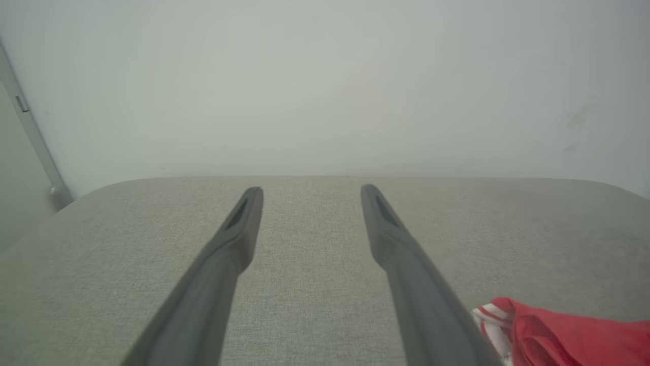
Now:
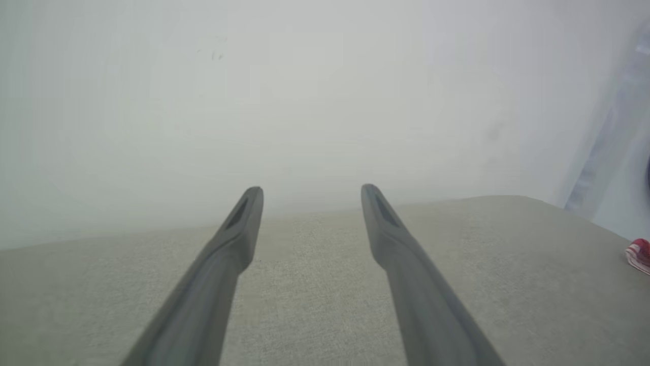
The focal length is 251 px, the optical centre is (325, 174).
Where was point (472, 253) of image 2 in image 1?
[541, 218]
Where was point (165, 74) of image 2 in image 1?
[271, 47]
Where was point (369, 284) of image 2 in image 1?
[441, 227]
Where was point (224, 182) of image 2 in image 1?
[308, 143]
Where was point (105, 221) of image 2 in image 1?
[215, 168]
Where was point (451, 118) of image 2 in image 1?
[533, 95]
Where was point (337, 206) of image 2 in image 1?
[405, 175]
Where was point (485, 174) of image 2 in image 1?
[565, 158]
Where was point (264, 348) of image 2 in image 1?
[360, 253]
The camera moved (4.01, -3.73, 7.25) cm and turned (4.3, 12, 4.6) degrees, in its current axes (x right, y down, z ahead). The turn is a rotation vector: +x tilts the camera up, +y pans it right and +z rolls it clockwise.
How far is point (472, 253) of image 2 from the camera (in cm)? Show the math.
Match in image 1: (541, 218)
Lens distortion: small
With the camera's turn undone = (541, 218) rotated by (-4.3, -12, -4.6) degrees = (467, 217)
Disparity in y = 217 - 253 = -36 px
Pixels from centre = 217 - 174 = 43 px
Depth = (focal length · move down - pixels from centre · move ahead) / disparity = (251 · (-3.73) - 43 · 7.25) / (-36) = (-936.23 - 311.75) / (-36) = -1247.98 / (-36) = 34.7 cm
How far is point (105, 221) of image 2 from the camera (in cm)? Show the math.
Match in image 1: (215, 168)
Lens distortion: too large to triangulate
Estimated depth ≈ 48.8 cm
